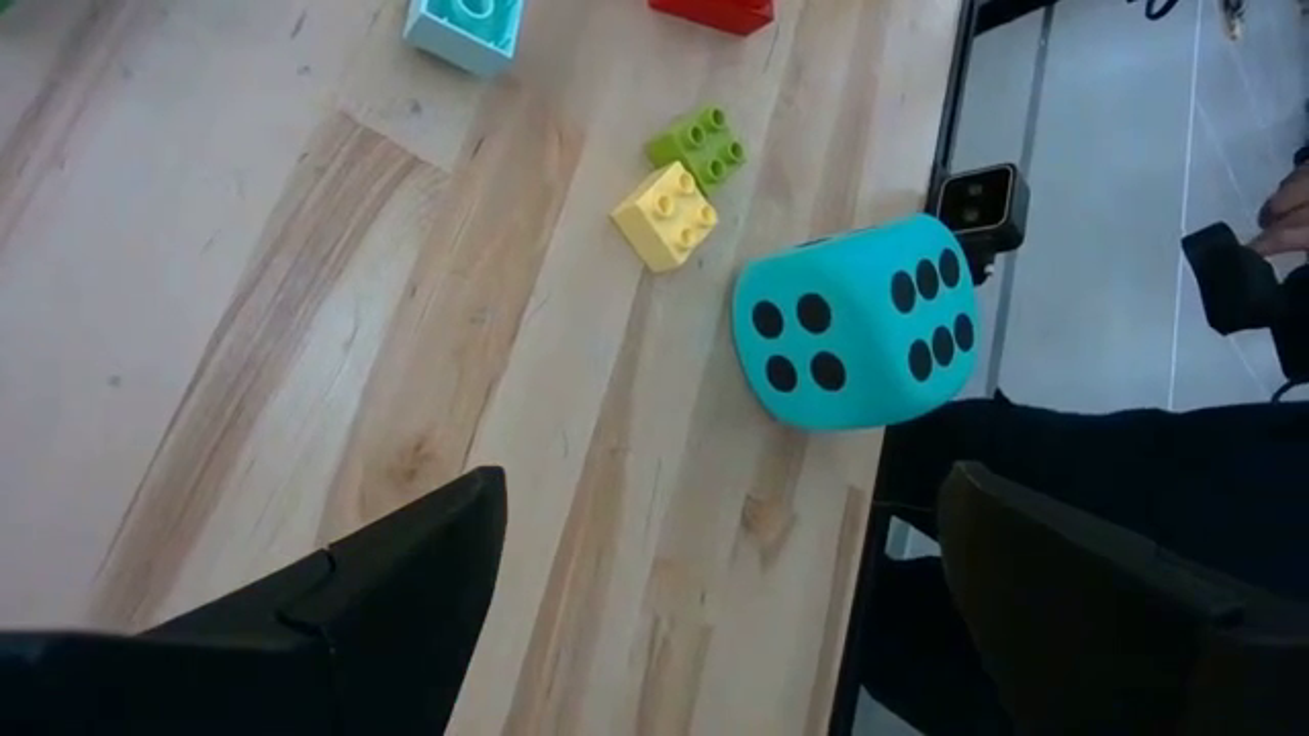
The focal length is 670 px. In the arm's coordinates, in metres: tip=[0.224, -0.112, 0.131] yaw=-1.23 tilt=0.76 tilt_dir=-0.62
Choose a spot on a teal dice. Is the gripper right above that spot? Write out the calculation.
Teal dice: at (860, 317)
Going straight down, the gripper lands at: (426, 450)
Offset right in the image ≈ 0.141 m
Offset up in the image ≈ 0.049 m
Image right, in the arm's axes = (cos(yaw), sin(yaw)) = (cos(-1.23), sin(-1.23)) = (0.334, -0.942)
Image up, in the arm's axes = (-sin(yaw), cos(yaw)) = (0.942, 0.334)
Move = offset right × image right + offset up × image up = 0.141 × (0.334, -0.942) + 0.049 × (0.942, 0.334) = (0.093, -0.116) m
Goal = tip + move = (0.224, -0.112) + (0.093, -0.116) = (0.317, -0.228) m
Distance to move = √(0.093² + (-0.116)²) = 0.149 m
Lined up (within 0.02 m)? 0.149 ≥ 0.02, so no
